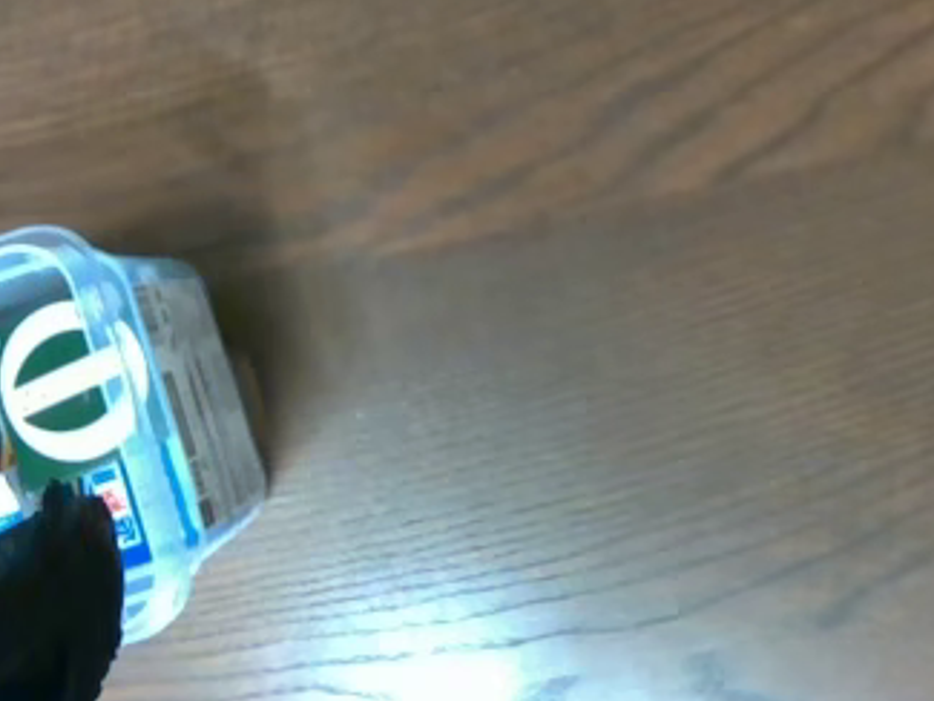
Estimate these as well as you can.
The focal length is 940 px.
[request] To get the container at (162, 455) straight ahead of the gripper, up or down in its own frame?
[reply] down
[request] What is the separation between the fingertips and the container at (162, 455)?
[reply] approx. 0.247 meters
